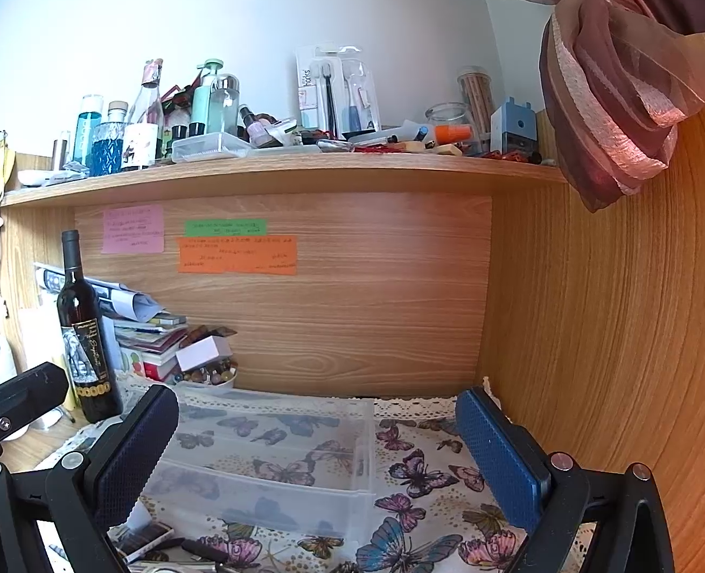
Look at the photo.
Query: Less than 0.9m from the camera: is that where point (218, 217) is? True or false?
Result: True.
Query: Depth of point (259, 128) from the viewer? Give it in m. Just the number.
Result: 0.392
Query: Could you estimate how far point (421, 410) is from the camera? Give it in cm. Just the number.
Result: 46.9
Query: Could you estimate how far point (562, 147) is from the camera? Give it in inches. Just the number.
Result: 7.4
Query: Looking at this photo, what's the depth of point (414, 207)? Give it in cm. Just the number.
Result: 50.3
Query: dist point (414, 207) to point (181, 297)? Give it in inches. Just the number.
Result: 16.5
